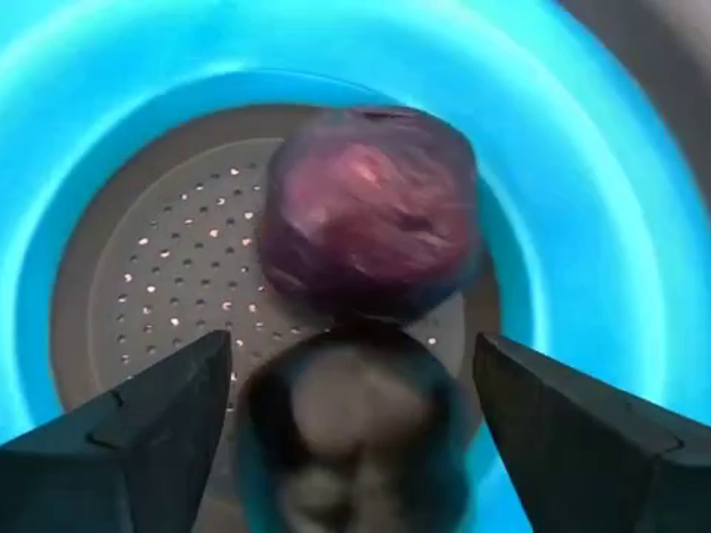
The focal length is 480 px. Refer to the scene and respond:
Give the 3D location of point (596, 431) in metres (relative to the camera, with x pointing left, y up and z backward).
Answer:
(-0.034, -0.023, -0.071)

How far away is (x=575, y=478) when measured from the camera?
0.248 ft

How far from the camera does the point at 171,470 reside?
71 mm

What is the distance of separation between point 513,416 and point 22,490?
7.9 centimetres

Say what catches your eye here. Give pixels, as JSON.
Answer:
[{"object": "dark blurred fruit", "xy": [351, 388]}, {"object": "purple fruit", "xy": [371, 210]}]

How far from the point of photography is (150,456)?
0.063 m

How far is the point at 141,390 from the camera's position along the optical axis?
72 millimetres

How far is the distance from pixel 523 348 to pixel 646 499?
0.039 metres

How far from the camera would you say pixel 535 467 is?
0.282ft

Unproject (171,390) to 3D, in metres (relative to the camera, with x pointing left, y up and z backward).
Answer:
(0.029, -0.019, -0.073)

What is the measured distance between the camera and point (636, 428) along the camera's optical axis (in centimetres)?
6.8

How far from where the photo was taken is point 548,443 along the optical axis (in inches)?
3.23

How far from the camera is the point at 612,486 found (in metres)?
0.068

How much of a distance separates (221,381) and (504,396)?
55 mm
